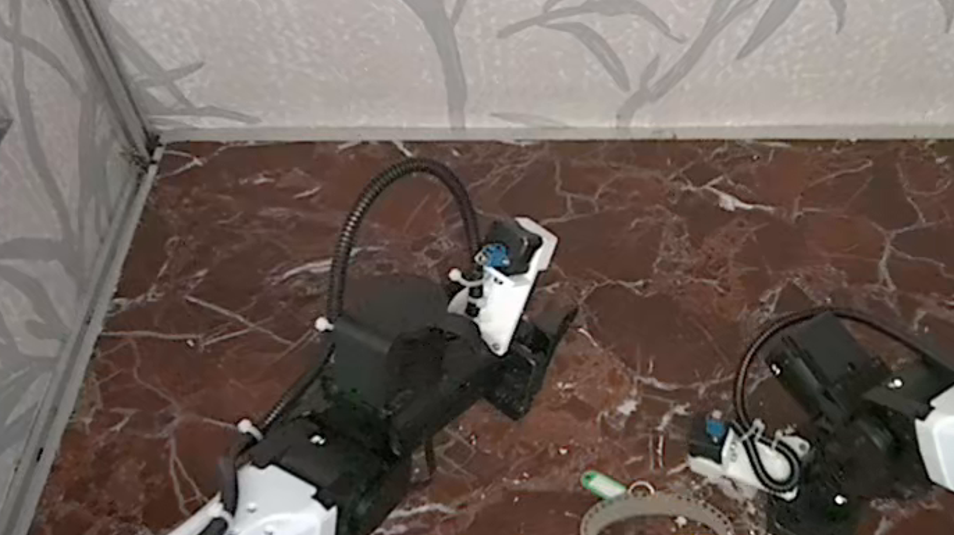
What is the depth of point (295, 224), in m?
1.16
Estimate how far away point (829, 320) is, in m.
0.76
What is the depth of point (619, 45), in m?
1.18
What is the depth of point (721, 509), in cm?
92.9
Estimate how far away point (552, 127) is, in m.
1.27
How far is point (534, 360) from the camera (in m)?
0.72
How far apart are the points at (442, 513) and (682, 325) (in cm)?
31.1
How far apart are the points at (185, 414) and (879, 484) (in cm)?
65.6
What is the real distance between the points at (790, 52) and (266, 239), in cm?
63.9
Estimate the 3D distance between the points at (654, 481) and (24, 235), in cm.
68.2
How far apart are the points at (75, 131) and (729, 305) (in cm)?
75.4
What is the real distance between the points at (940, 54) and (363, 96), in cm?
69.0
